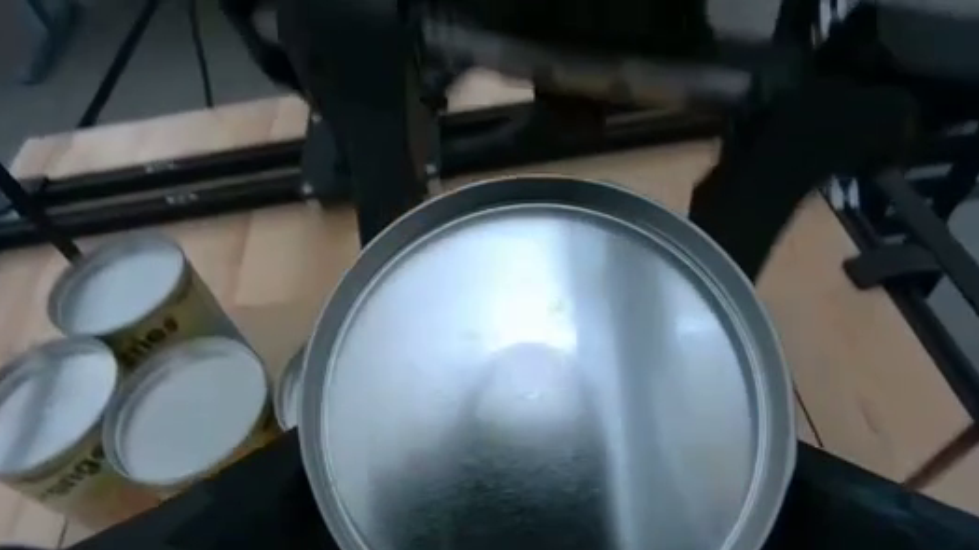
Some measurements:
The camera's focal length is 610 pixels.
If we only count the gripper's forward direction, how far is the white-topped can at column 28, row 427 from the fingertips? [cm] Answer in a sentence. Only counting the approach direction, the white-topped can at column 28, row 427 is forward of the fingertip plane by 12.1 cm.
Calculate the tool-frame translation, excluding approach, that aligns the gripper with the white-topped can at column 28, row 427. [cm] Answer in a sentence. The in-plane displacement from the gripper axis to the white-topped can at column 28, row 427 amounts to 20.0 cm to the left and 6.2 cm down.
